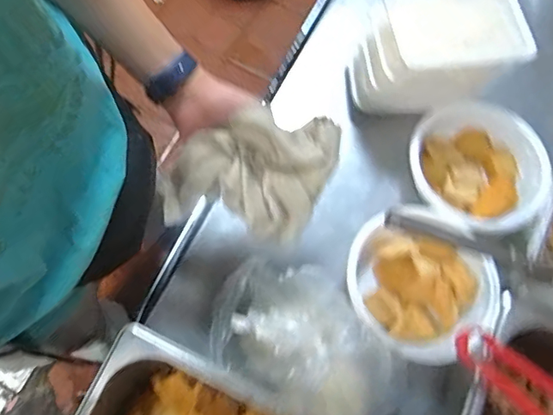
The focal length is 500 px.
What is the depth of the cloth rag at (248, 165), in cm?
51.4
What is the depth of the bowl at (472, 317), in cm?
60.0
